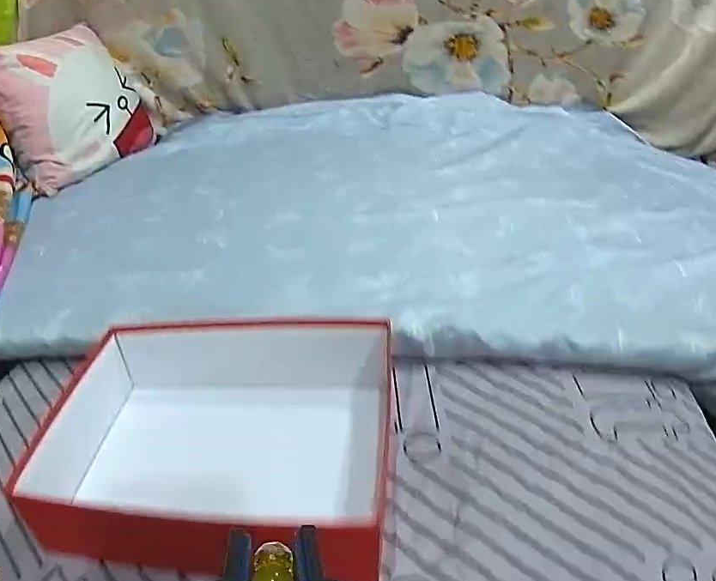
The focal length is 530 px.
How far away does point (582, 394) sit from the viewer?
404mm

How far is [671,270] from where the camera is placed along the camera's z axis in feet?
1.737

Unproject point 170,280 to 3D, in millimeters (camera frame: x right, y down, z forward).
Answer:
(-188, -15, 519)

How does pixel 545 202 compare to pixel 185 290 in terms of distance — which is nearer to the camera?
pixel 185 290

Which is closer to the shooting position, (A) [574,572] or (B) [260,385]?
(A) [574,572]

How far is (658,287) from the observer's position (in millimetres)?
498

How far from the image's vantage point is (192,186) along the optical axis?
2.528 ft

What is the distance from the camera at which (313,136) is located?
97.9 cm

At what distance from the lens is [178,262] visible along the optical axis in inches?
21.67

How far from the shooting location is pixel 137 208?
70.7cm

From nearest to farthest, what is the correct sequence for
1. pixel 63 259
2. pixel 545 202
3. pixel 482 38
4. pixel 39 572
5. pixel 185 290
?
pixel 39 572 < pixel 185 290 < pixel 63 259 < pixel 545 202 < pixel 482 38

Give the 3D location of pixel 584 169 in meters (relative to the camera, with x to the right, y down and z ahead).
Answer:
(0.381, -0.219, 0.829)

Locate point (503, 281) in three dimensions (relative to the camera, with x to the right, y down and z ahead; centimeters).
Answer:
(13.7, -1.3, 49.3)

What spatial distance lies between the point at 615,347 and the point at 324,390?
25.3 cm

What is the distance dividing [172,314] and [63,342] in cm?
11.4

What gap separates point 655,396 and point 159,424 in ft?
1.374

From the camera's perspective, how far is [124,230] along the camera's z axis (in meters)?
0.648

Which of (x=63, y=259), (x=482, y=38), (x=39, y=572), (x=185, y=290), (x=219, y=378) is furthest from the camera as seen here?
(x=482, y=38)

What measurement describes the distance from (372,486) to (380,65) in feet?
3.154

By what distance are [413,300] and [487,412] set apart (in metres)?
0.120

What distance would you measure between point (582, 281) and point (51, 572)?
1.700 feet

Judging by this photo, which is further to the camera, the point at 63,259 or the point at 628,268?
the point at 63,259

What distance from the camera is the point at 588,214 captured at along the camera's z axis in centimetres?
65.2
